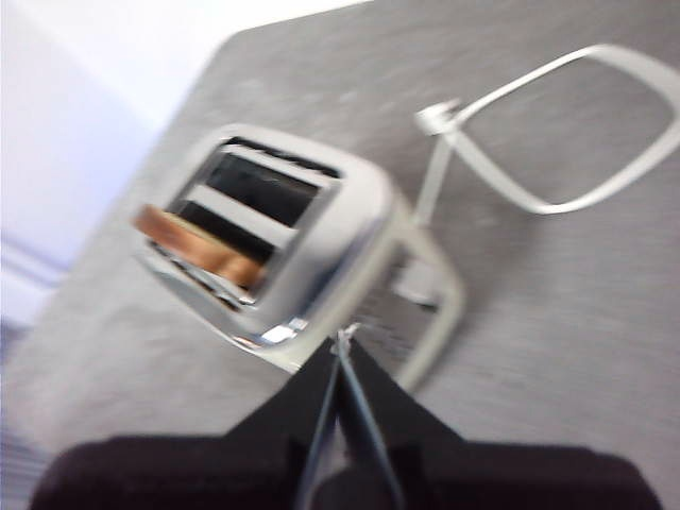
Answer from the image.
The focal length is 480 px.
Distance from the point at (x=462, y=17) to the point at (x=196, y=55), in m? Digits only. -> 0.566
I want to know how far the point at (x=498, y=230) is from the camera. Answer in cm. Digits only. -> 45.3
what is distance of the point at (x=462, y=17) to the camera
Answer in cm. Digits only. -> 62.2
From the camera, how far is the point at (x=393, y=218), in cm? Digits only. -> 29.9
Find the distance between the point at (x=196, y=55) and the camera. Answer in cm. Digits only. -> 95.5
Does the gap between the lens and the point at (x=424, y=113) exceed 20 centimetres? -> Yep.
